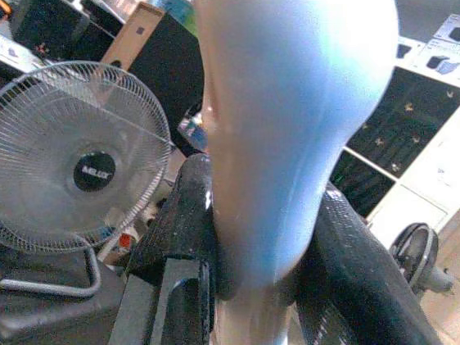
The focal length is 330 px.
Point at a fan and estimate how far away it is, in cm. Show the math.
Pixel: (67, 150)
Endpoints: (10, 247), (115, 68)
Size in pixels = sqrt((115 - 10)^2 + (247 - 68)^2) = 208 px
Physical size: about 46.1 cm
Depth = focal length * physical size / size in pixels = 330 * 46.1 / 208 = 73.1 cm
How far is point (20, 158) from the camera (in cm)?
68.7
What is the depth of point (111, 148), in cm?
80.3
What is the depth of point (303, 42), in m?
0.064
